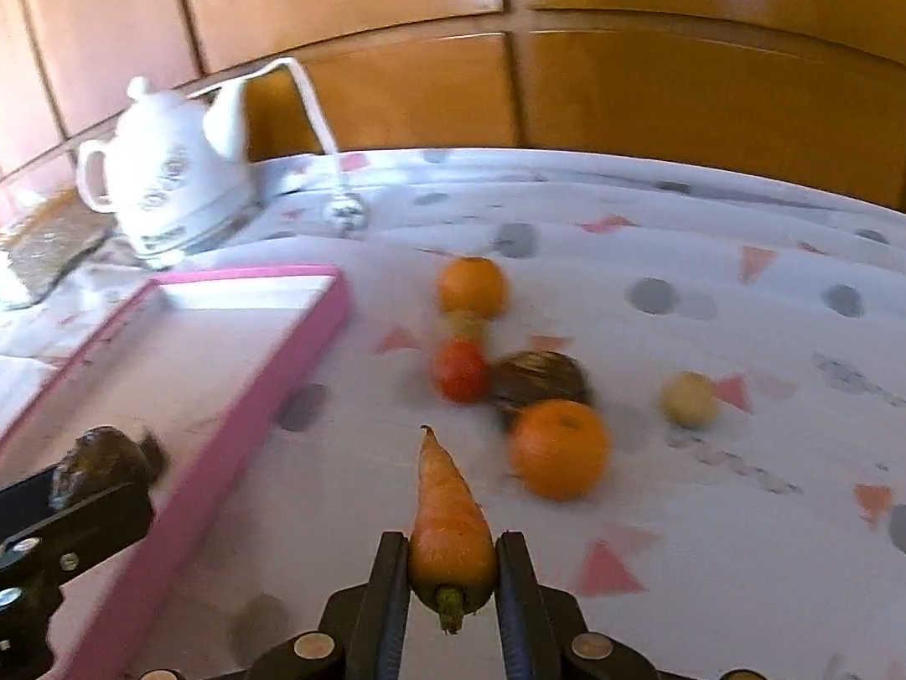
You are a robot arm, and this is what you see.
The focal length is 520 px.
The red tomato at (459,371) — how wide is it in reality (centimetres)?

2.6 centimetres

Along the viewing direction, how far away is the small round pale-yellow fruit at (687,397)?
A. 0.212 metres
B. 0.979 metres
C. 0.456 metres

A

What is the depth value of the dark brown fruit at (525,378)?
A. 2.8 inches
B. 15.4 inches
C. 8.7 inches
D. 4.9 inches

C

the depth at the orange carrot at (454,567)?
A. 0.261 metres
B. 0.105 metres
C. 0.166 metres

B

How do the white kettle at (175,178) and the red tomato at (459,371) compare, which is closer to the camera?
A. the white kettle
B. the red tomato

B

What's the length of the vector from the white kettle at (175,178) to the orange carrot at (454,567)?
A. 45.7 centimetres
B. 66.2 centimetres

A

